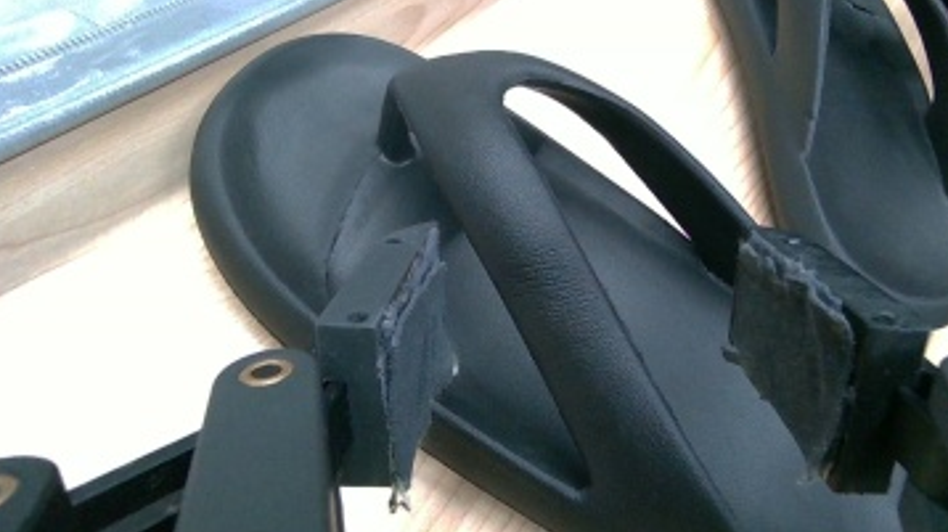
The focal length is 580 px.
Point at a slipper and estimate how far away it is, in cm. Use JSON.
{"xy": [605, 424], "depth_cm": 13.8}
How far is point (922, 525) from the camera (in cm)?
6.6
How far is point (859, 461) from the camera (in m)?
0.079
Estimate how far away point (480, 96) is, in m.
0.156
